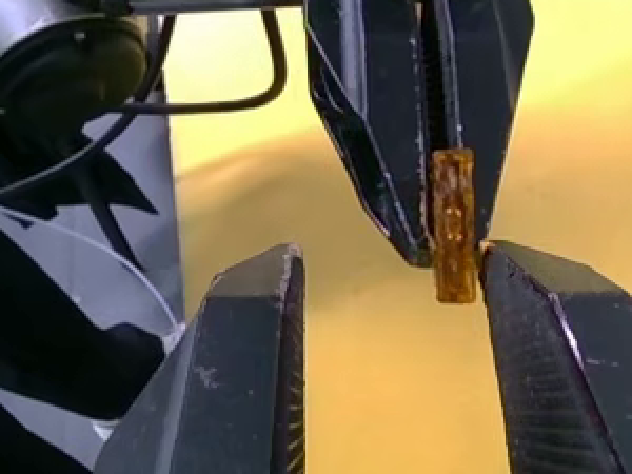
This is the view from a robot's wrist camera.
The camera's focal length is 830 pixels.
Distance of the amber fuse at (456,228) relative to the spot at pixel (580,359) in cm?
Roughly 3.7cm in a straight line.

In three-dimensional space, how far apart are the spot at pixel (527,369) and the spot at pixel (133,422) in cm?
Looks like 3.9cm.

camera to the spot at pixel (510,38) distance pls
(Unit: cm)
Looks like 12.8cm.

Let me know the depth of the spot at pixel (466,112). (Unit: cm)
Roughly 11.9cm.

